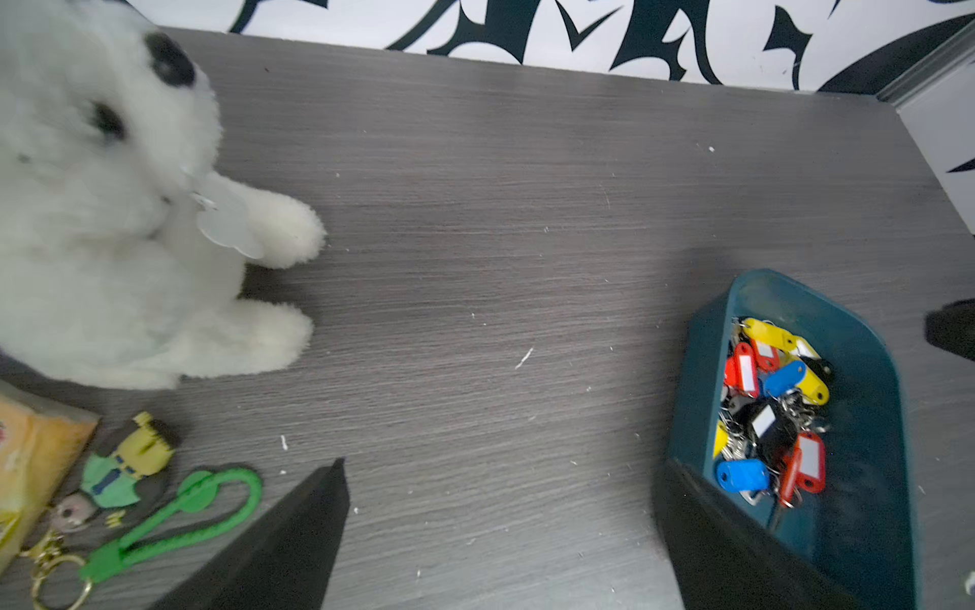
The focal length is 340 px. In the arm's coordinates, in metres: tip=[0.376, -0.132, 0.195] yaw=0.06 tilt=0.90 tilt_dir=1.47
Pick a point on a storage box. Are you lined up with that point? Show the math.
Storage box: at (851, 528)
Going straight down, the gripper lands at: (449, 467)
Gap right in the picture: about 0.314 m
Gap up in the picture: about -0.045 m
Picture right, in the arm's axes = (cos(yaw), sin(yaw)) = (cos(0.06), sin(0.06)) = (0.998, 0.060)
Picture up, in the arm's axes = (-sin(yaw), cos(yaw)) = (-0.060, 0.998)
Move = gap right * picture right + gap up * picture up = 0.314 * (0.998, 0.060) + (-0.045) * (-0.060, 0.998) = (0.316, -0.026) m
Target = tip + move = (0.376, -0.132) + (0.316, -0.026) = (0.692, -0.158) m
Distance to move = sqrt(0.316^2 + (-0.026)^2) = 0.317 m
Lined up (within 0.02 m)? 0.317 >= 0.02, so no
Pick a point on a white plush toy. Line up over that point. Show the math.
White plush toy: at (123, 310)
Going straight down, the gripper lands at: (449, 467)
Gap right in the picture: about -0.138 m
Gap up in the picture: about 0.056 m
Picture right, in the arm's axes = (cos(yaw), sin(yaw)) = (cos(0.06), sin(0.06)) = (0.998, 0.060)
Picture up, in the arm's axes = (-sin(yaw), cos(yaw)) = (-0.060, 0.998)
Move = gap right * picture right + gap up * picture up = -0.138 * (0.998, 0.060) + 0.056 * (-0.060, 0.998) = (-0.141, 0.048) m
Target = tip + move = (0.376, -0.132) + (-0.141, 0.048) = (0.235, -0.084) m
Distance to move = sqrt((-0.141)^2 + 0.048^2) = 0.149 m
Lined up to begin with (within 0.02 m)? 0.149 >= 0.02, so no
